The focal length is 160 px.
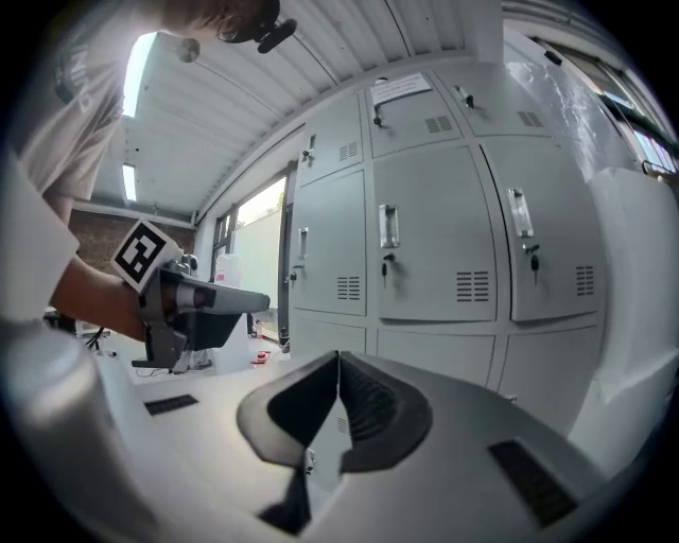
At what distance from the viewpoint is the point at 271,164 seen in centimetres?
179.4

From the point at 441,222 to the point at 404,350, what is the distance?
0.981 ft

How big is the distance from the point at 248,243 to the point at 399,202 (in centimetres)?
245.7

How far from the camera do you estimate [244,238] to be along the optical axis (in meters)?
2.35

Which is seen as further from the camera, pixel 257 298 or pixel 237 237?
pixel 237 237

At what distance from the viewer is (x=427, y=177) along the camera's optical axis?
330 millimetres

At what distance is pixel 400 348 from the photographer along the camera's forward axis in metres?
0.34

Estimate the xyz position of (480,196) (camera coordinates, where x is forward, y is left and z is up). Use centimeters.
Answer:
(26.6, -30.1, 16.3)

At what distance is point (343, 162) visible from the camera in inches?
18.46

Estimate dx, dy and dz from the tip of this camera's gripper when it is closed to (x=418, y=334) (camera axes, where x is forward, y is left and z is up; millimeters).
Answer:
(215, -177, -86)

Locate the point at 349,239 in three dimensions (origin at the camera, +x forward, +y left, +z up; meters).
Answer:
(0.432, -0.023, 0.089)

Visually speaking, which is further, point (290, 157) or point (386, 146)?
point (290, 157)

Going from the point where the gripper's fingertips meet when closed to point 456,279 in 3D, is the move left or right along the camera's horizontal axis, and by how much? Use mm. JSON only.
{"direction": "right", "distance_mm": 243}

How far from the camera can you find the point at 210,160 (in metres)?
1.75

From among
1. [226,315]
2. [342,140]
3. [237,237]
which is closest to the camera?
[226,315]

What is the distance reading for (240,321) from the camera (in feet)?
4.21

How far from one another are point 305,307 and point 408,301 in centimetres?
31.6

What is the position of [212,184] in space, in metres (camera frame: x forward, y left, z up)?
(2.315, 2.407, 1.645)

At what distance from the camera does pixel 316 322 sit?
472mm

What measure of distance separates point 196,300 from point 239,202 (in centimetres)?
329.9

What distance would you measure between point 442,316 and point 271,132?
7.775 ft

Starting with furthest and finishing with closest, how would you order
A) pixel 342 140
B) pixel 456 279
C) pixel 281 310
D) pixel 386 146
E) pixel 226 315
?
pixel 281 310, pixel 342 140, pixel 386 146, pixel 456 279, pixel 226 315

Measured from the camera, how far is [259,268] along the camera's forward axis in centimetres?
202.0

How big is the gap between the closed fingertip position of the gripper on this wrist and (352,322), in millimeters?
314

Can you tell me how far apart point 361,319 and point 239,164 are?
8.797 feet

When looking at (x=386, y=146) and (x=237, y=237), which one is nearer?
(x=386, y=146)

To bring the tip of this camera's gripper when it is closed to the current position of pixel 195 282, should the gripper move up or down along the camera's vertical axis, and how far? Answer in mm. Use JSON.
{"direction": "up", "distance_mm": 41}
